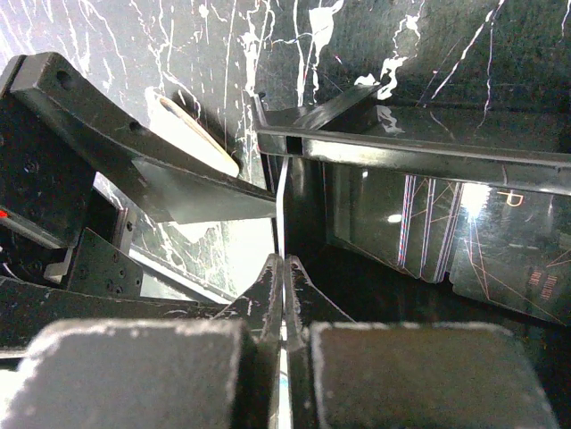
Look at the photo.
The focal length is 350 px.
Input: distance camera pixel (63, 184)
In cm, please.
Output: 14.0 cm.
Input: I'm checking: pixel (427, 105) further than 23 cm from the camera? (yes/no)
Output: No.
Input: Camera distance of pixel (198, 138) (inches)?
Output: 9.8 in.
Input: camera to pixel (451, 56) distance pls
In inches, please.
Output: 6.1 in.
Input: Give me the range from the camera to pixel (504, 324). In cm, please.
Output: 17.4 cm.
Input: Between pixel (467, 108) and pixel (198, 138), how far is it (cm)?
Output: 17.1 cm.
